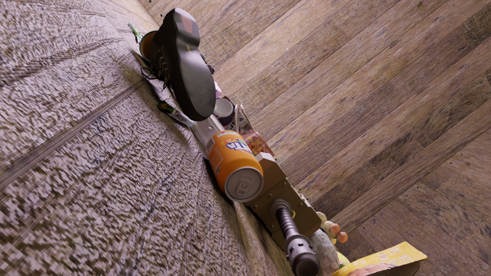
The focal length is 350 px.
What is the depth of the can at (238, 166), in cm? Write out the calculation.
Edges: (214, 133), (253, 199)
Actual size parallel to the image plane ≈ 13.6 cm
Apparent size = √((253 - 214)² + (199 - 133)²) = 77 px
Distance from the camera = focal length × actual size / apparent size = 350 × 13.6 / 77 = 61.8 cm
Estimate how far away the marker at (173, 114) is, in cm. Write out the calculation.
Edges: (158, 102), (193, 126)
Actual size parallel to the image plane ≈ 8.1 cm
Apparent size = √((193 - 158)² + (126 - 102)²) = 42 px
Distance from the camera = focal length × actual size / apparent size = 350 × 8.1 / 42 = 67.5 cm
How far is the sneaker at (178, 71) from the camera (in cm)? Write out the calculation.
Edges: (167, 13), (202, 121)
Actual size parallel to the image plane ≈ 23.1 cm
Apparent size = √((202 - 167)² + (121 - 13)²) = 114 px
Distance from the camera = focal length × actual size / apparent size = 350 × 23.1 / 114 = 70.9 cm
